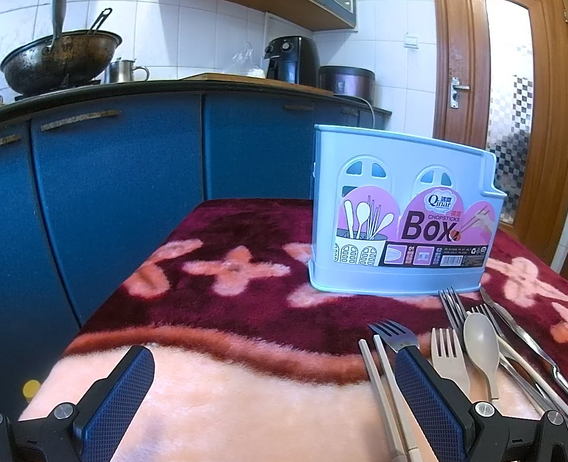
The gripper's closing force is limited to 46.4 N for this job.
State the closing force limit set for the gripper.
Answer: 46.4 N
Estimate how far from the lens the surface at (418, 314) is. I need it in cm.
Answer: 20.9
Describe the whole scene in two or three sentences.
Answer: A plastic utensil holder stands on a fluffy patterned blanket, with forks, a spoon and other utensils lying in front of it. Behind it is a kitchen with cabinets, a counter holding a wok and some appliances, and a wooden door on the right. Parts of a gripper show along the bottom edge.
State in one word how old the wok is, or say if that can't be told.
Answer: Unknown
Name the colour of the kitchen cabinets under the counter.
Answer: Blue
